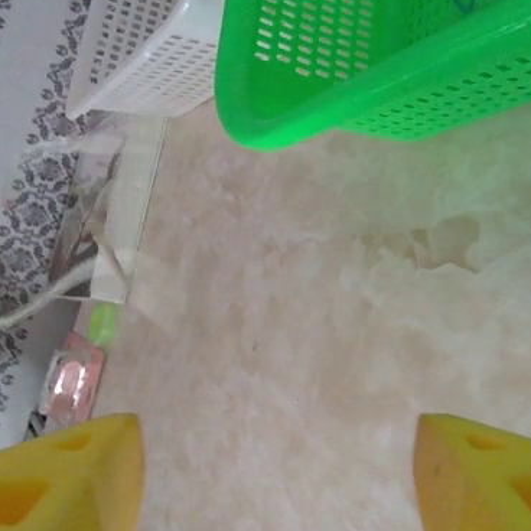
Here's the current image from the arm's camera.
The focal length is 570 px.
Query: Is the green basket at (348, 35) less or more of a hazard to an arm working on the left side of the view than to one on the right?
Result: less
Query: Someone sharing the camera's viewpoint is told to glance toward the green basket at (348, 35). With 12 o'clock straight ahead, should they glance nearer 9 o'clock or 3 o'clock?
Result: 3 o'clock
